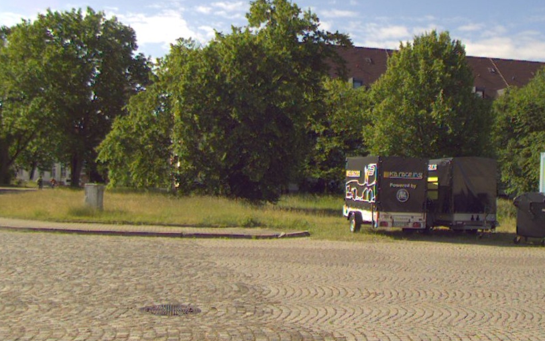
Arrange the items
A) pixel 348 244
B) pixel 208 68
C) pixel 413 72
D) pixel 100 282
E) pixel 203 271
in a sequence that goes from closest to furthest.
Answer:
pixel 100 282 < pixel 203 271 < pixel 348 244 < pixel 208 68 < pixel 413 72

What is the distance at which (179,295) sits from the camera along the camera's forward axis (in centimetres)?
857

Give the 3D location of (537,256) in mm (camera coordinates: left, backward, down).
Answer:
(-5920, -14740, 1847)

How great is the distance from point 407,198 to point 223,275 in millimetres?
10621

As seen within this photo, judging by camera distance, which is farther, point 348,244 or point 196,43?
point 196,43

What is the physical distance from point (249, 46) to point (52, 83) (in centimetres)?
2732

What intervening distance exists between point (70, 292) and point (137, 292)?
2.70 feet

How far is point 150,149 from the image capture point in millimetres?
43230

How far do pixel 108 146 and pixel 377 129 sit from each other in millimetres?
19058

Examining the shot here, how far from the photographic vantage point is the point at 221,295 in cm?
847

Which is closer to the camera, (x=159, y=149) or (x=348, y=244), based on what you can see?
(x=348, y=244)

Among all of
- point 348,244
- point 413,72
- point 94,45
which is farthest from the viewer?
point 94,45

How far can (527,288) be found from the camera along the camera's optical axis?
32.9 feet

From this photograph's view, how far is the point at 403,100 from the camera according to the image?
150 feet

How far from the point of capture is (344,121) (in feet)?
187

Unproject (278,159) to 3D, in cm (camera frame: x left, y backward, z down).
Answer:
(-36, -3802, -62)

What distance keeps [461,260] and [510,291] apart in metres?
3.75

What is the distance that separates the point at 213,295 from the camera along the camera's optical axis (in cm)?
843

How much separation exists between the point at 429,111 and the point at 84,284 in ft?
126

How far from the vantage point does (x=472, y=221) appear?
20.1 metres

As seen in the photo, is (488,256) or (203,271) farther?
(488,256)

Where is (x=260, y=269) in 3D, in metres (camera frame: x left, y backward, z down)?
(0.20, -10.92, 1.58)

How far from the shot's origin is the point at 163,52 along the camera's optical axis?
44308 millimetres
